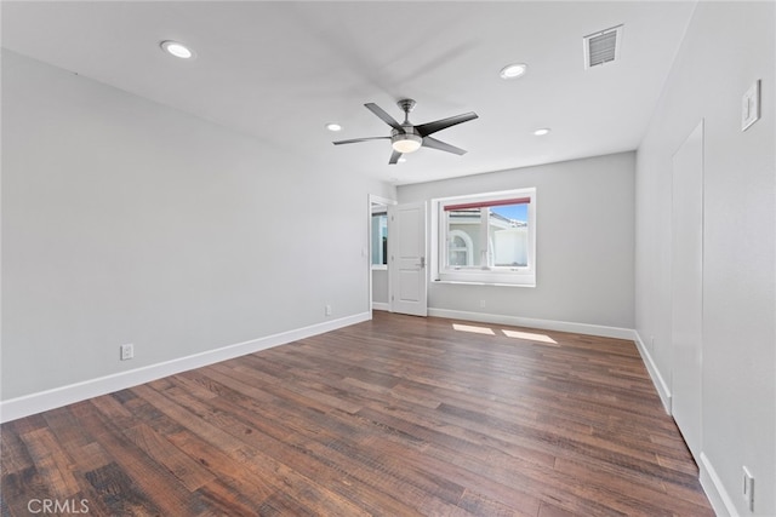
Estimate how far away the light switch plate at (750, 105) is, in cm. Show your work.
Endpoints: (759, 79), (743, 130)
Real size ≈ 19.2 cm
Apparent size = √((759 − 743)² + (130 − 79)²) = 53 px
Focal length ≈ 310 px
Depth = focal length × real size / apparent size = 310 × 19.2 / 53 = 112.3 cm
